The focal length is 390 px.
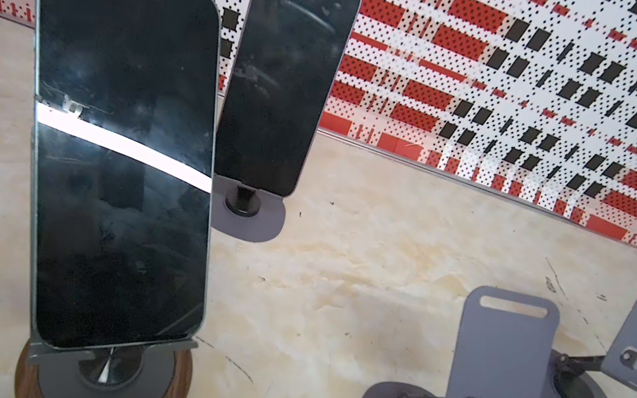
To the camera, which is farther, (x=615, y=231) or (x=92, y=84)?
(x=615, y=231)

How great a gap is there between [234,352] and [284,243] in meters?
0.117

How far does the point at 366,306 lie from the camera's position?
331 mm

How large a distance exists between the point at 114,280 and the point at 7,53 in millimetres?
377

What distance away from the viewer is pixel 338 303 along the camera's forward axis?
0.320 meters

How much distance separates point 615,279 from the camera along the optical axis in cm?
54.1

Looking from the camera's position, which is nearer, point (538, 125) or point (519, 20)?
point (519, 20)

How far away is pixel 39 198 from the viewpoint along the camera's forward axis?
0.467 ft

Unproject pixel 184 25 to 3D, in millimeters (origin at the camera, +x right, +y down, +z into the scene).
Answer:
(-58, -68, 171)

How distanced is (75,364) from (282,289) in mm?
155

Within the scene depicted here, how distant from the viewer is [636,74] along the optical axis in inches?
22.43

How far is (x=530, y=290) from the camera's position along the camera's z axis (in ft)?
1.449

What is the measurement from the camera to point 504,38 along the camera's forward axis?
1.775 ft

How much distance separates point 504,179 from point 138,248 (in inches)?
24.18

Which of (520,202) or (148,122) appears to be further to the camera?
(520,202)

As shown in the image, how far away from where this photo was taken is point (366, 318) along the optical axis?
12.60 inches

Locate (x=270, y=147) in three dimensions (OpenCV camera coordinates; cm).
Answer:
(-3.8, -3.5, 30.1)

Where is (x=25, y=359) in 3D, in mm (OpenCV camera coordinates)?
(-159, 81, 187)

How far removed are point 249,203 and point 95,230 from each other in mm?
210

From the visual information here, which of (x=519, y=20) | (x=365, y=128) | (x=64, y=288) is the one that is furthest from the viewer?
(x=365, y=128)

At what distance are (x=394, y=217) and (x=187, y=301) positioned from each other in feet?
1.016

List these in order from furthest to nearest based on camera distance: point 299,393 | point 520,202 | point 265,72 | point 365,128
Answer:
point 520,202, point 365,128, point 265,72, point 299,393

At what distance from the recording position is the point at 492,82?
57.6 cm
